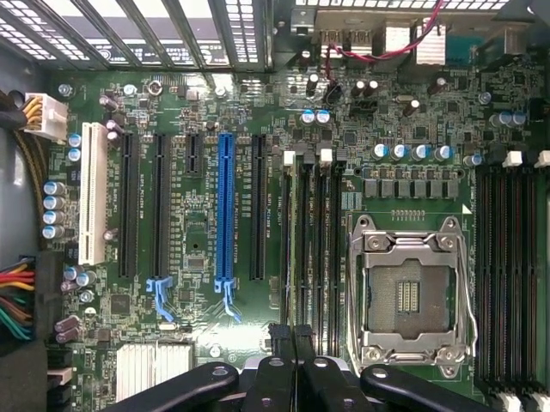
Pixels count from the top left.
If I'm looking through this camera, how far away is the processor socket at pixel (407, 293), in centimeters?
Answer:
About 21.3 cm
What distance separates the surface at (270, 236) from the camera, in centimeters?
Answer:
About 21.5 cm
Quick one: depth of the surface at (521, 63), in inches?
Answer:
About 8.7 in
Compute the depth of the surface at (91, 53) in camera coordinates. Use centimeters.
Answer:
About 19.6 cm
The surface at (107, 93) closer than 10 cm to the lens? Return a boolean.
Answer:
False
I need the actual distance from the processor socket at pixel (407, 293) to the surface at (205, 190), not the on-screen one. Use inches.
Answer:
About 5.7 in
